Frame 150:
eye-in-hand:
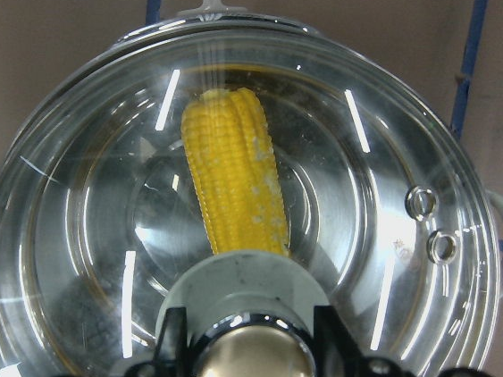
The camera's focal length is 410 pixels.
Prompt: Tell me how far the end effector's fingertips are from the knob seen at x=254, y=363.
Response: The gap is 2.6 cm.

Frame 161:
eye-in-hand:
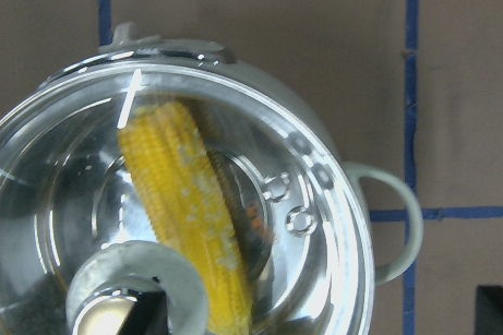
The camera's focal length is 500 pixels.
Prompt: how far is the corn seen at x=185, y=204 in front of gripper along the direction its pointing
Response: About 15.5 cm along the axis.

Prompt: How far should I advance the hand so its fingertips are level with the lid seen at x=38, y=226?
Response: Approximately 17.2 cm.

